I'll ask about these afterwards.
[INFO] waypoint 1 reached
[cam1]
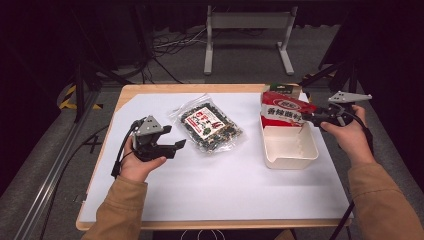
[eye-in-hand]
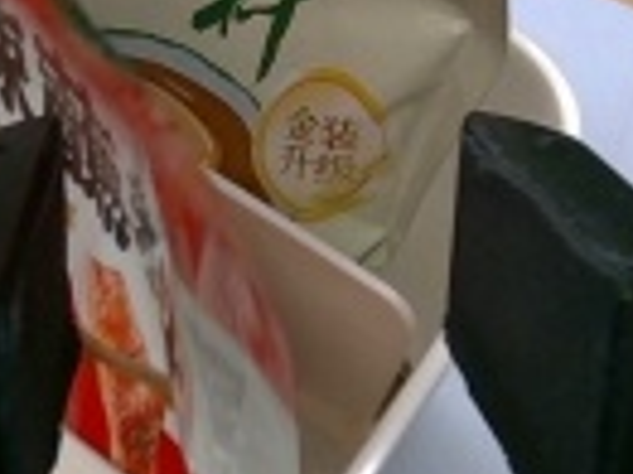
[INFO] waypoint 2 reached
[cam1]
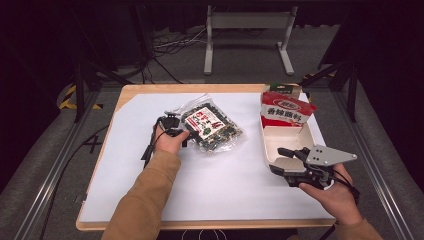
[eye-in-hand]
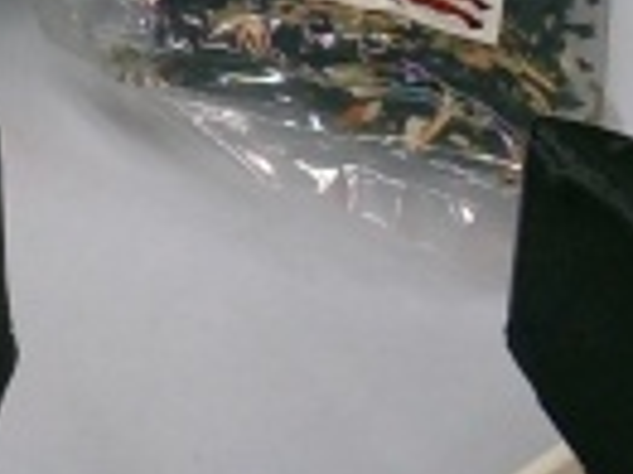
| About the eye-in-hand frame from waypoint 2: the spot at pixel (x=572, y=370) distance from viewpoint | 9.4 centimetres. |
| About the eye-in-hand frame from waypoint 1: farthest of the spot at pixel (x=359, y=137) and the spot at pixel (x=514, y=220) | The spot at pixel (x=359, y=137). |
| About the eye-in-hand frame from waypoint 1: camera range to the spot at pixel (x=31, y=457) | 7.6 centimetres. |
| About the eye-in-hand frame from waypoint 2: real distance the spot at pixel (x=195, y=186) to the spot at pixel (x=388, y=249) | 6.0 centimetres. |
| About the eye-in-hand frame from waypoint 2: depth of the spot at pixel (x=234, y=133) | 31.1 centimetres. |
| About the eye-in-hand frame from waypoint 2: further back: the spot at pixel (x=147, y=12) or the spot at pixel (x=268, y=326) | The spot at pixel (x=147, y=12). |
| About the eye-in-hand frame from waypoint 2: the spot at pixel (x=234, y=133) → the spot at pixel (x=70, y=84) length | 6.7 centimetres. |
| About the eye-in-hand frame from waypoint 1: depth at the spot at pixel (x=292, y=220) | 20.5 centimetres. |
